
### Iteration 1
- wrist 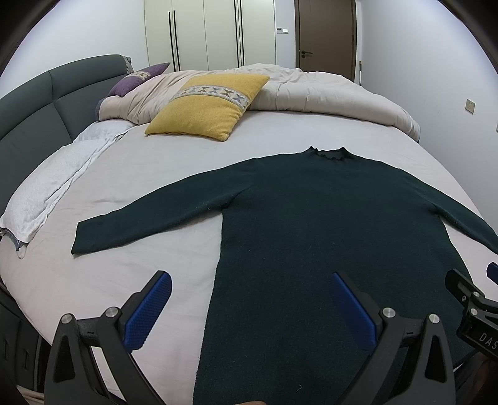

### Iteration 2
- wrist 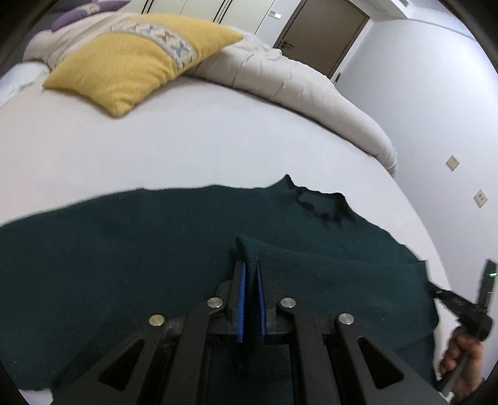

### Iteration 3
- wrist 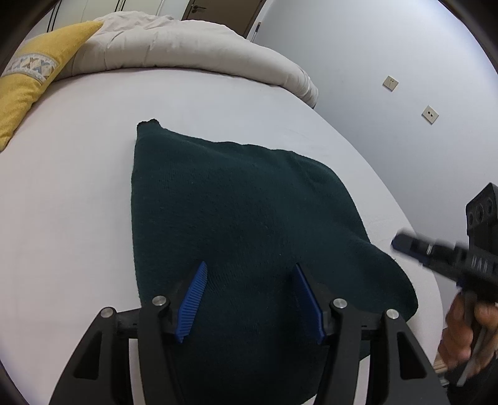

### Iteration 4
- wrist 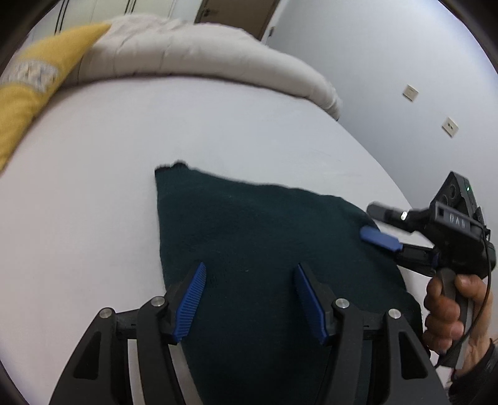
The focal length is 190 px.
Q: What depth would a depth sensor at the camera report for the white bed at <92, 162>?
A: about 16.7 cm
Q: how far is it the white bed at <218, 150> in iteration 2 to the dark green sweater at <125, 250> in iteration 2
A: about 18.8 cm
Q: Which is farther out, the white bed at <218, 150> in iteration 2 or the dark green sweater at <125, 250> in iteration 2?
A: the white bed
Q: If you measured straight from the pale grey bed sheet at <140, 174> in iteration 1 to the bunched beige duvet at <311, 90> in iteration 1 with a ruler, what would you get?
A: about 75.5 cm
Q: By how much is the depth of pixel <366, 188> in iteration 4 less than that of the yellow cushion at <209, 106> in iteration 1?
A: 24.4 cm
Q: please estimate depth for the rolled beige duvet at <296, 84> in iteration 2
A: about 47.1 cm
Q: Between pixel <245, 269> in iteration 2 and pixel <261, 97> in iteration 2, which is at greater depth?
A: pixel <261, 97> in iteration 2
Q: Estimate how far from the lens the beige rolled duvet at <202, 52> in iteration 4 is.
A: about 34.5 cm
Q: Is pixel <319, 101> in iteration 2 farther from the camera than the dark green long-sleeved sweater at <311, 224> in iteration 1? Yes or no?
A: yes
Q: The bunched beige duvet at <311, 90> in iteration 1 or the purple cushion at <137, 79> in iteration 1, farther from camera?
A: the purple cushion
